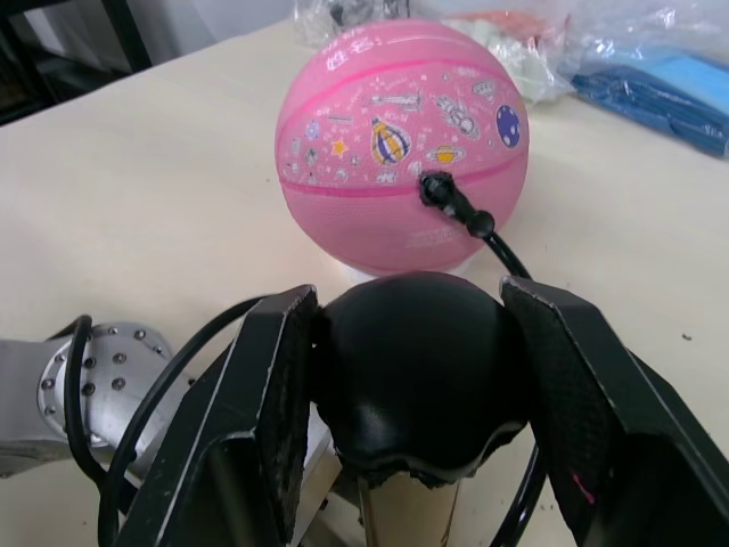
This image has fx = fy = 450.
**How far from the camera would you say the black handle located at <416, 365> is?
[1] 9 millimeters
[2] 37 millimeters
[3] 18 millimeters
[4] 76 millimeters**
4

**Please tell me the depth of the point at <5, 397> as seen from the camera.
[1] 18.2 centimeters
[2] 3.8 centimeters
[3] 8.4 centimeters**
1

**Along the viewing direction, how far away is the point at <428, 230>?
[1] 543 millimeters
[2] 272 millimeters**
2

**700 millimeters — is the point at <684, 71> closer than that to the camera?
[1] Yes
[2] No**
1

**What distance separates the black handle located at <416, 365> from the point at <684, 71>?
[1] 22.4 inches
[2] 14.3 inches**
1

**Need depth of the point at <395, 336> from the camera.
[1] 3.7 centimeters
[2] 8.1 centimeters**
2

